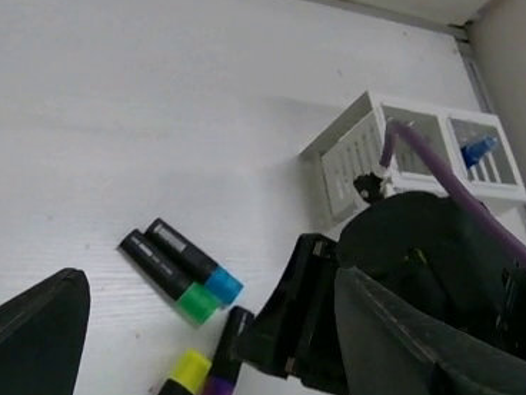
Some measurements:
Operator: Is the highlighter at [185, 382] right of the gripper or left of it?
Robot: I'm going with left.
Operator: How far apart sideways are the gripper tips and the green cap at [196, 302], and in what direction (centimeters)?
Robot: Estimate: 2.5 cm to the left.
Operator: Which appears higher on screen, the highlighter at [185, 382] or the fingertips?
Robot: In the camera image, the fingertips appear higher than the highlighter at [185, 382].
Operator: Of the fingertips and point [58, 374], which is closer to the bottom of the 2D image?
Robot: Point [58, 374] is nearer the bottom of the 2D image than the fingertips.
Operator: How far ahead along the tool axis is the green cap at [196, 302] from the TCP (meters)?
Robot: Around 0.177 m forward.
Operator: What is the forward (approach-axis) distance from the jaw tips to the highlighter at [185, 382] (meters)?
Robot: Around 0.107 m to go.
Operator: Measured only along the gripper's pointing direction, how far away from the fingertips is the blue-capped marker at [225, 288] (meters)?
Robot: About 0.197 m, forward only.
